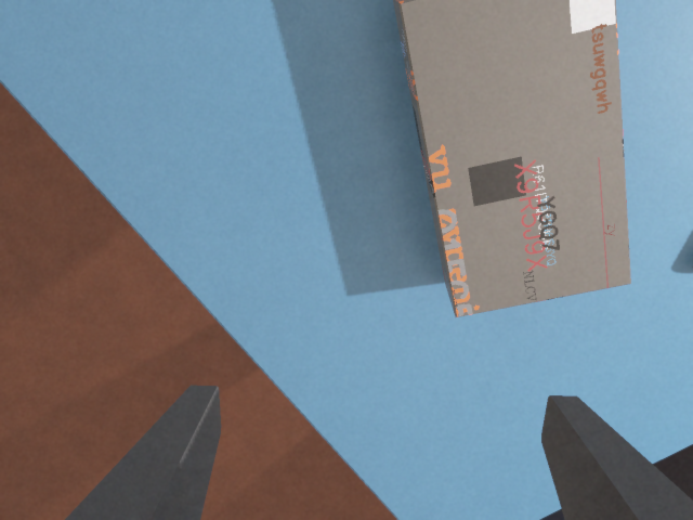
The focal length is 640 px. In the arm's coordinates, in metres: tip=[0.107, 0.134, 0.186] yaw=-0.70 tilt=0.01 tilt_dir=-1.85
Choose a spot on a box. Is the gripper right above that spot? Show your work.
Box: at (520, 145)
Where the gripper would land: (368, 215)
Gap right in the image: about 0.059 m
Gap up in the image: about 0.045 m
Image right, in the arm's axes = (cos(yaw), sin(yaw)) = (cos(-0.70), sin(-0.70)) = (0.765, -0.644)
Image up, in the arm's axes = (-sin(yaw), cos(yaw)) = (0.644, 0.765)
Move = gap right * image right + gap up * image up = 0.059 * (0.765, -0.644) + 0.045 * (0.644, 0.765) = (0.074, -0.004) m
New position = tip + move = (0.107, 0.134) + (0.074, -0.004) = (0.181, 0.130) m
Distance to move = sqrt(0.074^2 + (-0.004)^2) = 0.074 m
Lined up (within 0.02 m)? 0.074 >= 0.02, so no
